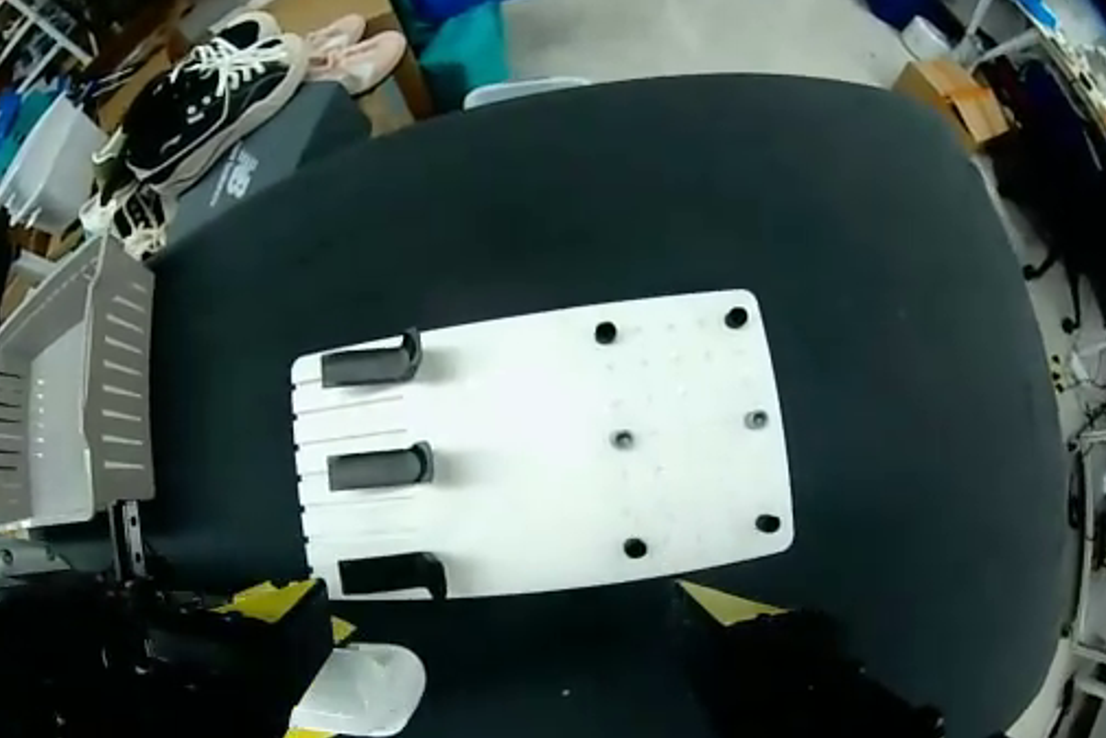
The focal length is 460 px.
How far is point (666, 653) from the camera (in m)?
0.24
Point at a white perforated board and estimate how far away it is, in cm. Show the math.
Position in the image: (531, 504)
Edge pixels: (523, 319), (557, 589)
Apparent size = √((557 − 523)² + (589 − 319)²) = 272 px
Actual size ≈ 15.6 cm
Depth = focal length × actual size ÷ apparent size = 460 × 15.6 ÷ 272 = 26.4 cm
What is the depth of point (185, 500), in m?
0.30
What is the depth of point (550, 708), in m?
0.25
